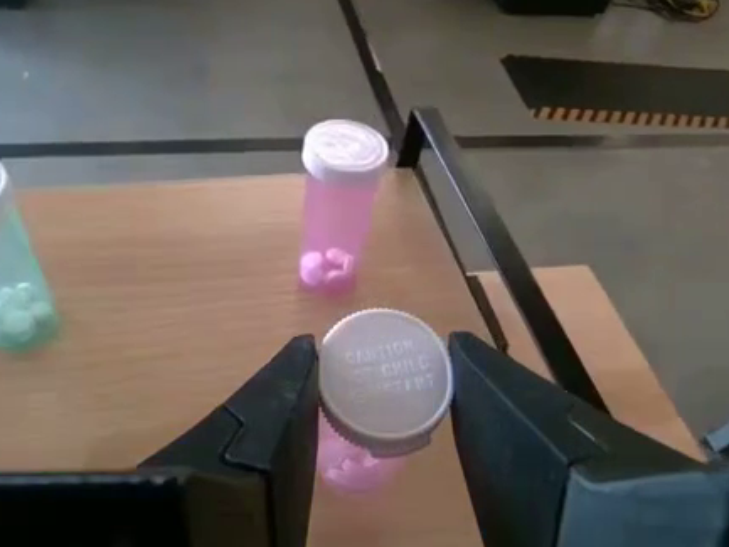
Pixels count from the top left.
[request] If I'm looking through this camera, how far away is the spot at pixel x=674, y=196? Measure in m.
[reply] about 2.07m
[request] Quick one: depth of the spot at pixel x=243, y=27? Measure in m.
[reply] about 2.36m
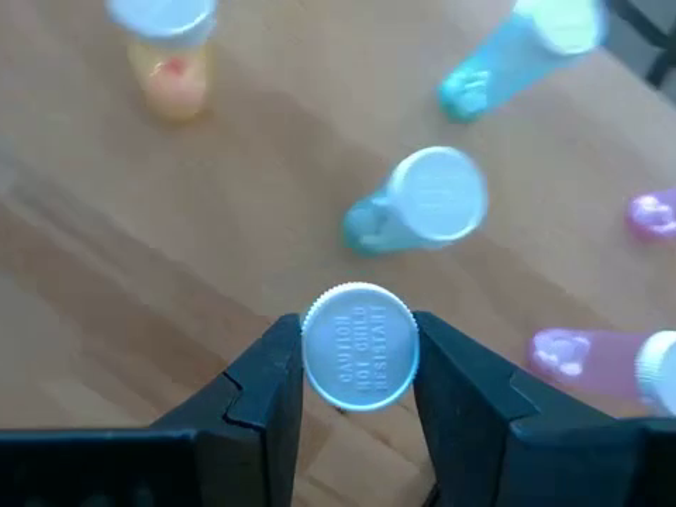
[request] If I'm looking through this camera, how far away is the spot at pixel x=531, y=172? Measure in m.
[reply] about 0.21m
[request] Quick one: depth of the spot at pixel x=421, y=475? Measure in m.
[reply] about 0.34m
